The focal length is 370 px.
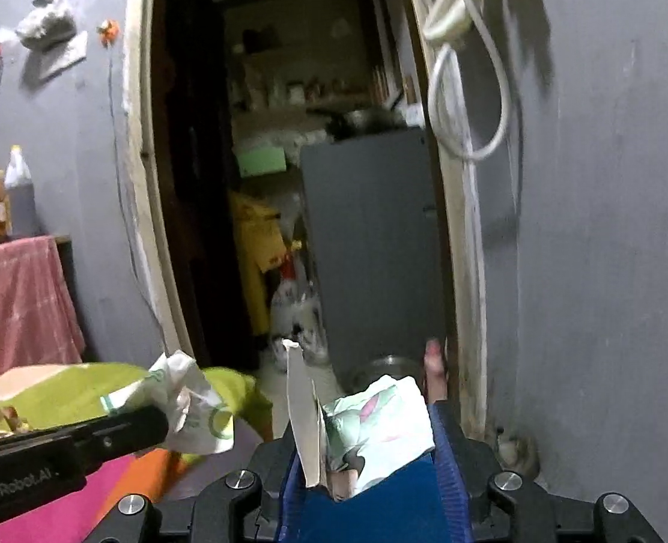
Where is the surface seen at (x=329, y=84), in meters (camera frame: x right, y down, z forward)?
(-0.044, -1.062, 1.902)

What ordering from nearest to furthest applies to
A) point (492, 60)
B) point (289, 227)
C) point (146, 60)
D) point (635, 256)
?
point (635, 256) → point (492, 60) → point (146, 60) → point (289, 227)

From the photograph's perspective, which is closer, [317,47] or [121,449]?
[121,449]

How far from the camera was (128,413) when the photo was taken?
14.7 cm

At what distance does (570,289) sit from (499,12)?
0.601m

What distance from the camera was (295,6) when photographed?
181.3 centimetres

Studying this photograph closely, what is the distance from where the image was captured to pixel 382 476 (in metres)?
0.094

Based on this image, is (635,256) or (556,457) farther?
(556,457)

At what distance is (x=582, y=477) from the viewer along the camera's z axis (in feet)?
1.663

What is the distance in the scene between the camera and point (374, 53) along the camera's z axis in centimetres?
180.9

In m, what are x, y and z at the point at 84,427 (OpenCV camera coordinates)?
(-0.108, 0.061, 0.119)

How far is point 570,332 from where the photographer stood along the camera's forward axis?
0.573 m

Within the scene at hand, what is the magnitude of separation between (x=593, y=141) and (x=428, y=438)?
554mm

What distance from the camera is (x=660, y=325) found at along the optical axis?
337mm

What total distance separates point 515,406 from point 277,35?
86.32 inches

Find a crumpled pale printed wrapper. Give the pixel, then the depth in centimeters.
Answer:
(388,431), 10.5 centimeters

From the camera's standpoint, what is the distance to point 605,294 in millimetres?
461
